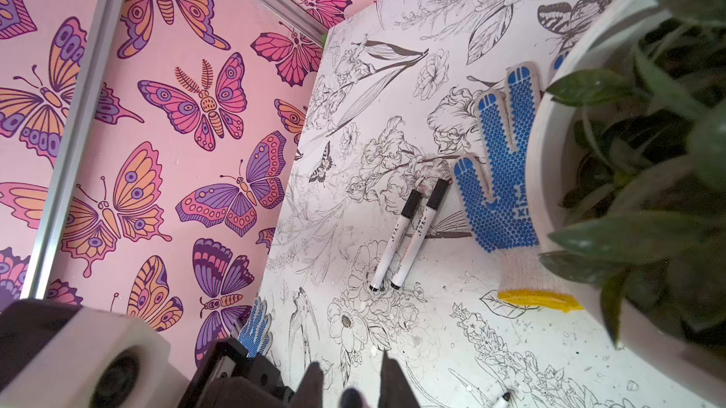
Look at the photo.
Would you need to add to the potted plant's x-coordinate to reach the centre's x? no
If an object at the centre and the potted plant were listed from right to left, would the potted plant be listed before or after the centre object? before
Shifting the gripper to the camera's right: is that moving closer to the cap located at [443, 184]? yes
